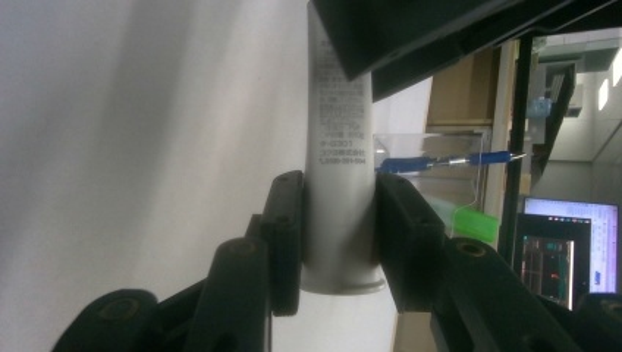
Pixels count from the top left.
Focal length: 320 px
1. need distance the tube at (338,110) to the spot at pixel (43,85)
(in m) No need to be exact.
0.09 m
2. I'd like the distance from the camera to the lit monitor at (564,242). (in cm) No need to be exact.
159 cm
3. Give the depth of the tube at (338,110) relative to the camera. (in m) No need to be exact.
0.08 m
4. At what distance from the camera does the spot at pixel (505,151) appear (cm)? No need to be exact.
30 cm
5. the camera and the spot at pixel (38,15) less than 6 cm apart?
no
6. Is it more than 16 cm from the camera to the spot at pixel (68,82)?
no
